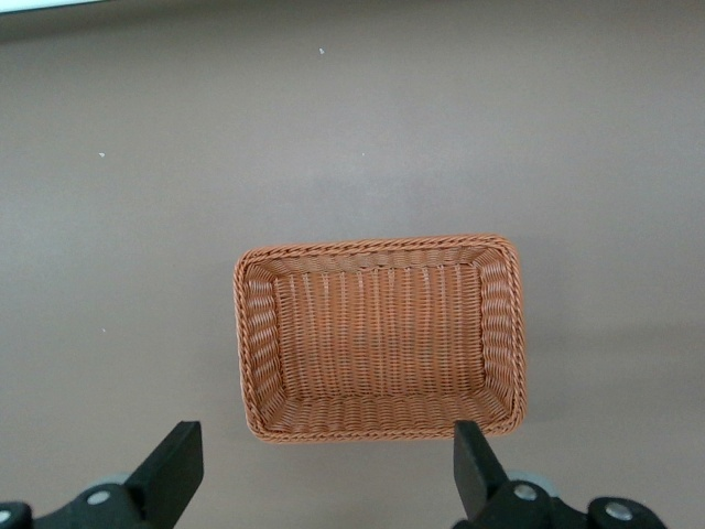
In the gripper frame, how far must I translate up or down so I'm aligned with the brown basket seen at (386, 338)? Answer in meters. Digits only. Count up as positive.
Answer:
-0.07
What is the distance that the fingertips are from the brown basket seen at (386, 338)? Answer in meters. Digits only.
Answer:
0.42
